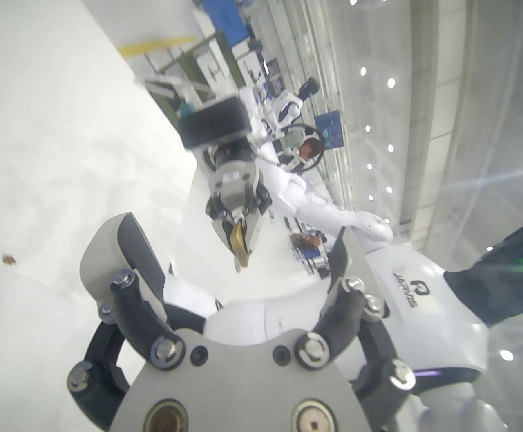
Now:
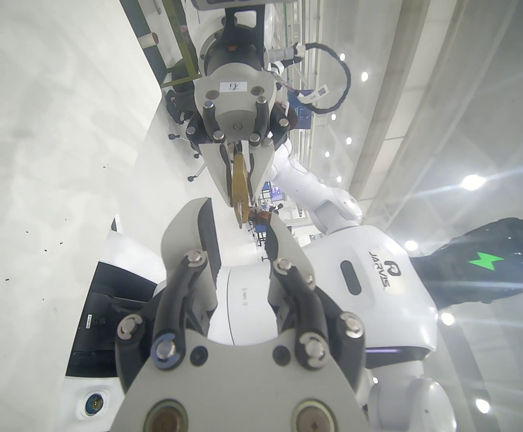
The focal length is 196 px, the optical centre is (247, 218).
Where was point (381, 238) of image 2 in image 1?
[408, 257]
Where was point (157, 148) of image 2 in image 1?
[201, 196]
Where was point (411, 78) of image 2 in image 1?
[442, 73]
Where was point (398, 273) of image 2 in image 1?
[427, 292]
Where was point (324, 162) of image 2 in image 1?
[368, 175]
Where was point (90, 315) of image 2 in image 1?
hidden
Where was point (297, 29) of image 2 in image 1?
[312, 60]
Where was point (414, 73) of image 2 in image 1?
[443, 67]
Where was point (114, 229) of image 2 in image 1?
[171, 272]
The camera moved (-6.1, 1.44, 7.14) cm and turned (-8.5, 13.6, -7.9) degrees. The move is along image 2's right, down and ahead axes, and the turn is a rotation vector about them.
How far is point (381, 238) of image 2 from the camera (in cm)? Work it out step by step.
In image 1: (408, 257)
Lens distortion: too large to triangulate
Depth by eye ~ 42.9 cm
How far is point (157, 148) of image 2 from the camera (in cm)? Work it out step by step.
In image 1: (201, 196)
Lens distortion: small
Without the rotation = (201, 196) rotated by (8.5, -13.6, 7.9) degrees = (152, 152)
Parallax in x = 152 - 157 = -5 px, too small to triangulate
Depth by eye ~ 170.7 cm
